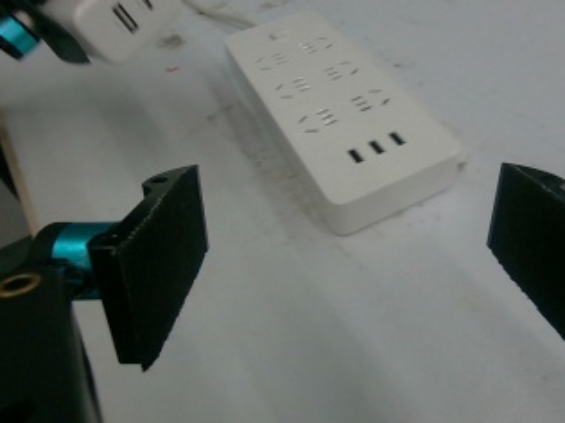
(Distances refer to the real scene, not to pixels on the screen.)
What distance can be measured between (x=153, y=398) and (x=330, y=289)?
0.331 ft

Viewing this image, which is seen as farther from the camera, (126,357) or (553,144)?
(553,144)

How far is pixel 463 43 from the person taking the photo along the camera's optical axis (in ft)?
1.074

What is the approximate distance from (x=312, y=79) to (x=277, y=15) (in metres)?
0.177

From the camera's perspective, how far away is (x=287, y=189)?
10.15 inches

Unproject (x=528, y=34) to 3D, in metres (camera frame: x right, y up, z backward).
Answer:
(0.215, 0.155, -0.321)

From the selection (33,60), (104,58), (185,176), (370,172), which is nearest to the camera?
(185,176)

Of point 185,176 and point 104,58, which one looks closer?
point 185,176

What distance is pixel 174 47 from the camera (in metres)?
0.403

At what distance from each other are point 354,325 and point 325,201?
6.7cm

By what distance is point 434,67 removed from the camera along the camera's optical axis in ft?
1.028

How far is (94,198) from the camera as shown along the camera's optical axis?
0.286 m

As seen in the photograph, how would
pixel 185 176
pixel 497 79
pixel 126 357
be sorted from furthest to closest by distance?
pixel 497 79 > pixel 185 176 > pixel 126 357

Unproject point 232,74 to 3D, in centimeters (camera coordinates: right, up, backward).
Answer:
(-4.4, 12.4, -35.5)

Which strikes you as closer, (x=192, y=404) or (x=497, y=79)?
(x=192, y=404)

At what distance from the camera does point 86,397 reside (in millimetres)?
51

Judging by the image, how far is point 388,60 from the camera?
330 millimetres

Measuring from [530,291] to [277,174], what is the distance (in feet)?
0.634

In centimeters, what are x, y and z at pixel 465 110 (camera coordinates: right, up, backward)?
(13.5, 7.5, -27.5)

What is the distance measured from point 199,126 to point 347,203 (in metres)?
0.161

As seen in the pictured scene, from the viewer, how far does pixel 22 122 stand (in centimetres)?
36.1

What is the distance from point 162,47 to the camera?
0.407 metres

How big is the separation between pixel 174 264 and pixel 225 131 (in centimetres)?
22.3
